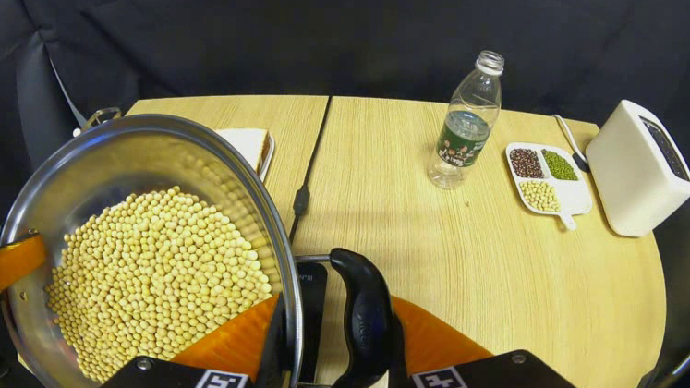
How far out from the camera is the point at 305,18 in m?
0.452

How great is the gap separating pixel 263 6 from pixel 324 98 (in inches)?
9.51

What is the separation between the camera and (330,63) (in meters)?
0.548

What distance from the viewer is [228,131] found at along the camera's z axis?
0.438 meters

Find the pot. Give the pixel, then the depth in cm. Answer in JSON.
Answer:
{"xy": [121, 163], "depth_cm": 19.0}

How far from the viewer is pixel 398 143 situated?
0.486 meters

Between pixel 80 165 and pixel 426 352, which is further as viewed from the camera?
pixel 80 165

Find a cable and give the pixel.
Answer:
(303, 191)

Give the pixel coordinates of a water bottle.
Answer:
[467,122]

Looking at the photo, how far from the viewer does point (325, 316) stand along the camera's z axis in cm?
31.9

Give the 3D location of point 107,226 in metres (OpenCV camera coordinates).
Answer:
(-0.207, 0.039, 0.198)

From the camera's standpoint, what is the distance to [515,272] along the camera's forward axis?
1.118 ft

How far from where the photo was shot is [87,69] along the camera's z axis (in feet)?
1.638

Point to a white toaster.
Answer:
[638, 168]

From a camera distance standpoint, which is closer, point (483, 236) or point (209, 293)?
point (209, 293)

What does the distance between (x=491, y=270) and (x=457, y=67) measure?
1.492 ft

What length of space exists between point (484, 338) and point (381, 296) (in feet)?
0.894

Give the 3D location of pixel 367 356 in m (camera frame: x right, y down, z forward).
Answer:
(0.010, 0.078, 0.108)

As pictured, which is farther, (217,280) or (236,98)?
(236,98)

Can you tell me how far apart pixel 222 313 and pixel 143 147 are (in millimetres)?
147

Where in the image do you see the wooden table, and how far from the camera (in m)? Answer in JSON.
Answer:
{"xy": [472, 265], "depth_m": 0.353}

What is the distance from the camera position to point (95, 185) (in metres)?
0.190
